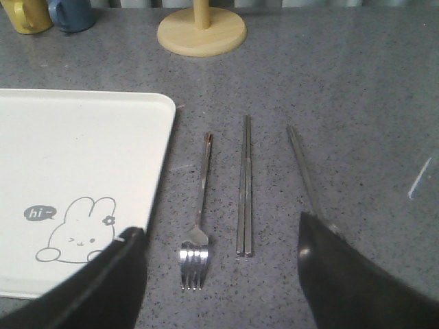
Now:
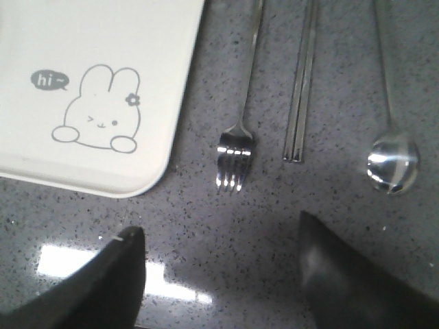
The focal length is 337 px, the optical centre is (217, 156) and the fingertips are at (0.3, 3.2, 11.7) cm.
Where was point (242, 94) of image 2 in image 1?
[198, 207]
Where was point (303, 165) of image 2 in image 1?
[254, 257]
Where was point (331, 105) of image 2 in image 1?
[270, 209]
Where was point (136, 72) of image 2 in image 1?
[113, 200]
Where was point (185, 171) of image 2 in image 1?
[153, 274]
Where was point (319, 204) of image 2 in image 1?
[272, 290]
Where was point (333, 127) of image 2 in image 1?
[274, 225]
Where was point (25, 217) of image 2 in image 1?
out of view
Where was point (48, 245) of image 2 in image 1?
out of view
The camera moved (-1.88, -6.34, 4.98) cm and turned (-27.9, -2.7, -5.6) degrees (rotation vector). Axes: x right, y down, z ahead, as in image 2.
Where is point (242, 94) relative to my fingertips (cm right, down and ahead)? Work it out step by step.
Match in image 1: (198, 207)
Lens distortion: small
Corrected for the turn = (198, 207) rotated by (27.9, 2.7, 5.6) degrees = (217, 37)
Shift in y = 37 − 94 = -57 px
Pixels from centre = 37 − 156 = -119 px
Depth = (focal length × move down − pixels from centre × move ahead) ÷ shift = (337 × (-6.34) − (-119) × 4.98) ÷ (-57) = (-2136.58 − (-592.62)) ÷ (-57) = -1543.96 ÷ (-57) = 27.1 cm
Right of the camera = (x − centre x) × depth ÷ focal length = (242 − 217) × 27.1 ÷ 337 = 2.0 cm
Down from the camera = (y − centre y) × depth ÷ focal length = (94 − 156) × 27.1 ÷ 337 = -5.0 cm
From the fingertips = (right, down, depth) − fingertips = (2.0, -5.0, 27.1) − (0.3, 3.2, 11.7) = (1.7, -8.2, 15.4) cm
Between the fingers? no
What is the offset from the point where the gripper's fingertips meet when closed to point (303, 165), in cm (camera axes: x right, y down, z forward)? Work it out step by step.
Match in image 1: (254, 257)
Lens distortion: small
Corrected for the turn = (254, 257) rotated by (27.9, 2.7, 5.6) degrees = (267, 93)
Shift in y = 93 − 165 = -72 px
Pixels from centre = 93 − 156 = -63 px
Depth = (focal length × move down − pixels from centre × move ahead) ÷ shift = (337 × (-6.34) − (-63) × 4.98) ÷ (-72) = (-2136.58 − (-313.74)) ÷ (-72) = -1822.84 ÷ (-72) = 25.3 cm
Right of the camera = (x − centre x) × depth ÷ focal length = (303 − 217) × 25.3 ÷ 337 = 6.5 cm
Down from the camera = (y − centre y) × depth ÷ focal length = (165 − 156) × 25.3 ÷ 337 = 0.7 cm
From the fingertips = (right, down, depth) − fingertips = (6.5, 0.7, 25.3) − (0.3, 3.2, 11.7) = (6.2, -2.5, 13.6) cm
Between the fingers? no
